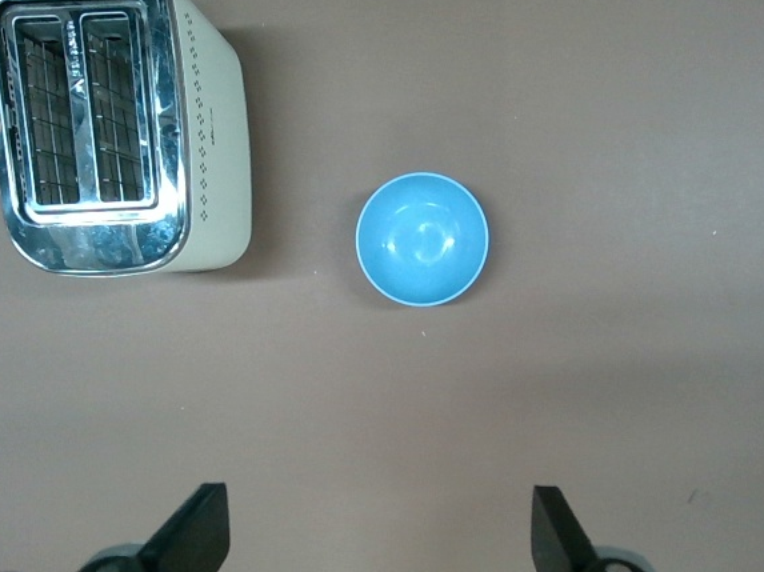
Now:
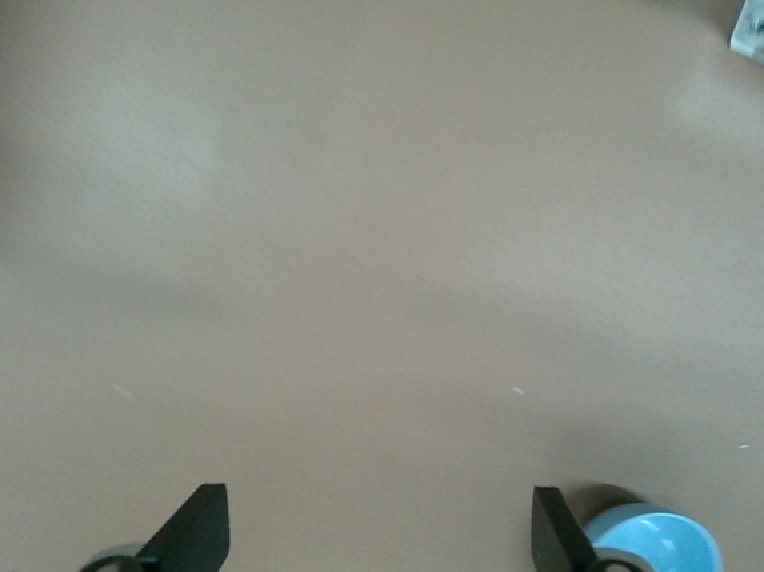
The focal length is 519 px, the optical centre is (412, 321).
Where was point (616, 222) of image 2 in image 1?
[745, 70]
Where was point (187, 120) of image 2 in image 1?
[409, 126]
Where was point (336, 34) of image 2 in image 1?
[488, 25]
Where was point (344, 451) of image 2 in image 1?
[593, 324]
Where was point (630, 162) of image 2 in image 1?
[740, 19]
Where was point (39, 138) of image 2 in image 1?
[322, 176]
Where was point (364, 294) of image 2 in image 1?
[569, 200]
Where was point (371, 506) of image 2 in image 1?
[628, 361]
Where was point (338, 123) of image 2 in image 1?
[510, 85]
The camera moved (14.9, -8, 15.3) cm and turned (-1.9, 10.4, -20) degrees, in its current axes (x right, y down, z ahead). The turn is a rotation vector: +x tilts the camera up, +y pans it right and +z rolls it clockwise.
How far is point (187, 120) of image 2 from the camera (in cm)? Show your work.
Same point in image 1: (409, 126)
Lens distortion: small
Corrected for the turn = (409, 126) rotated by (1.9, -10.4, 20) degrees = (387, 100)
Shift in x = 387 - 187 = 200 px
Pixels from centre = 387 - 412 = -25 px
Depth = (focal length · move right - pixels from centre · move ahead) / shift = (519 · 14.9 - (-25) · 15.3) / 200 = (7733.1 - (-382.5)) / 200 = 8115.6 / 200 = 40.6 cm
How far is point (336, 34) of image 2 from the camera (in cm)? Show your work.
Same point in image 1: (488, 25)
Lens distortion: small
Corrected for the turn = (488, 25) rotated by (1.9, -10.4, 20) degrees = (494, 38)
Shift in x = 494 - 336 = 158 px
Pixels from centre = 494 - 412 = 82 px
Depth = (focal length · move right - pixels from centre · move ahead) / shift = (519 · 14.9 - 82 · 15.3) / 158 = (7733.1 - 1254.6) / 158 = 6478.5 / 158 = 41.0 cm
